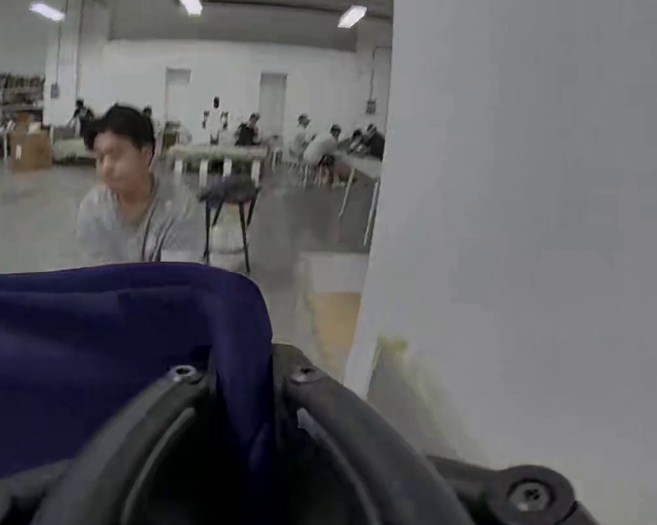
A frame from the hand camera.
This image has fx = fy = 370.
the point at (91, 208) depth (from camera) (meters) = 1.02
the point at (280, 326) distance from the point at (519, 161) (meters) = 2.07
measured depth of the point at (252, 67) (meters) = 6.50
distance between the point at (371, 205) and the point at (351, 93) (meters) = 2.93
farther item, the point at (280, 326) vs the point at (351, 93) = point at (351, 93)
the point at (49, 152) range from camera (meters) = 5.50
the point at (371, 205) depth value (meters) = 5.59
